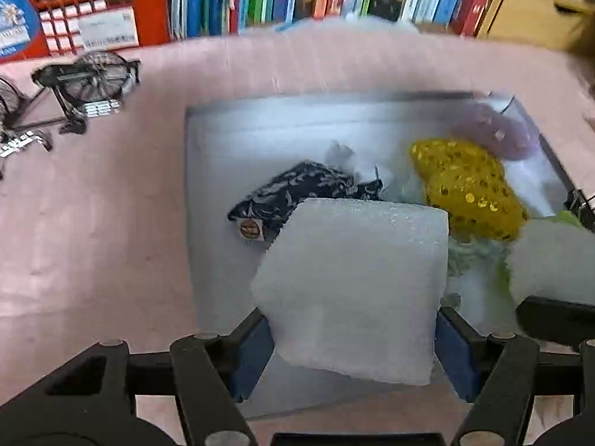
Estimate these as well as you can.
The camera is separated from the white foam block at 348,286 by 0.138m.
The true width of the white foam block at 348,286 is 0.061m.
In camera coordinates, the pink cloth at 12,276 has a depth of 0.227m.
